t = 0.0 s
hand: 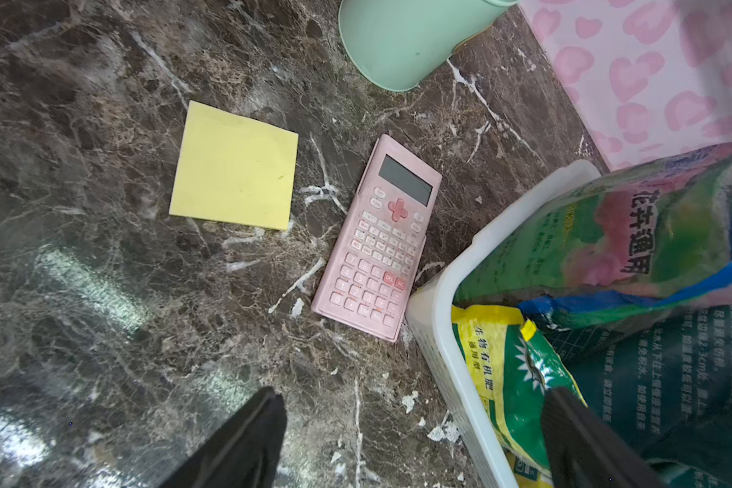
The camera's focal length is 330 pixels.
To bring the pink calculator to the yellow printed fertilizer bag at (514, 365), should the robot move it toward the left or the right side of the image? right
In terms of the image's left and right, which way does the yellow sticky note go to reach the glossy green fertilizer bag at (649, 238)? right
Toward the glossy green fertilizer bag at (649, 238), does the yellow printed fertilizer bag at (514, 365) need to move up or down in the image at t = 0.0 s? up
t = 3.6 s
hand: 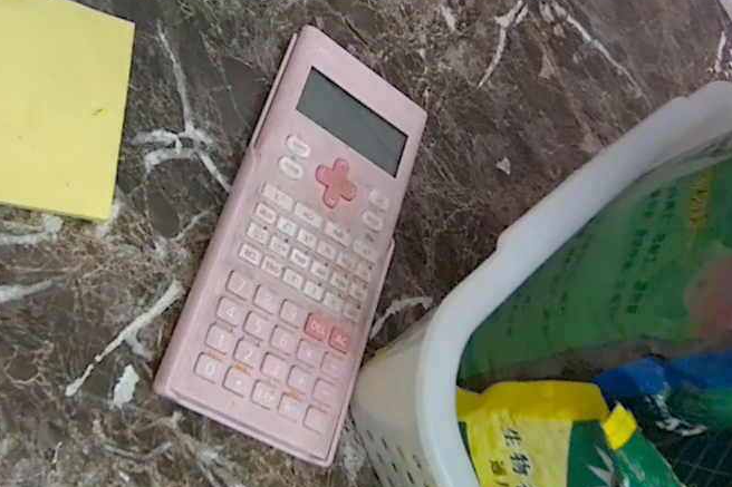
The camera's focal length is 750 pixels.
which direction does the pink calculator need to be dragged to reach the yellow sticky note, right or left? left
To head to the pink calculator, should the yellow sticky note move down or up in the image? down
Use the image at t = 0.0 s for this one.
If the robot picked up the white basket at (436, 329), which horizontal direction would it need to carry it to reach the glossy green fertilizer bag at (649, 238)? right
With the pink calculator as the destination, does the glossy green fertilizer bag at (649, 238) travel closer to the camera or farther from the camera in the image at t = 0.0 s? farther
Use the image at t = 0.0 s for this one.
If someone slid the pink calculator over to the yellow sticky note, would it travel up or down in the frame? up
